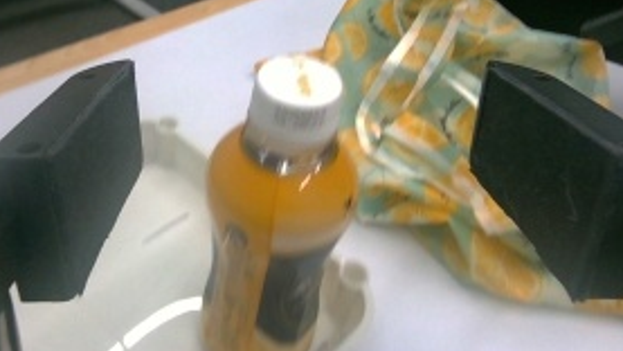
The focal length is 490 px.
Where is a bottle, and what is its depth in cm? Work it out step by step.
Location: (282, 172)
Edge pixels: (211, 213), (352, 218)
Span in the image = √((352 − 211)² + (218 − 213)²) = 141 px
Physical span ≈ 5.4 cm
Depth = focal length × physical span ÷ span in the image = 490 × 5.4 ÷ 141 = 18.8 cm
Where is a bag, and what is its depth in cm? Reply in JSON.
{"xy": [421, 30], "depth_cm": 35.7}
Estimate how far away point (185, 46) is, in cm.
50.5
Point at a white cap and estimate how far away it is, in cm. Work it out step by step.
Location: (298, 86)
Edge pixels: (287, 154), (303, 57)
Span in the image = √((303 − 287)² + (154 − 57)²) = 98 px
Physical span ≈ 3.8 cm
Depth = focal length × physical span ÷ span in the image = 490 × 3.8 ÷ 98 = 19.0 cm
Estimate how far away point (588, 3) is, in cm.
113.4
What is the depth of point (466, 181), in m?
0.295
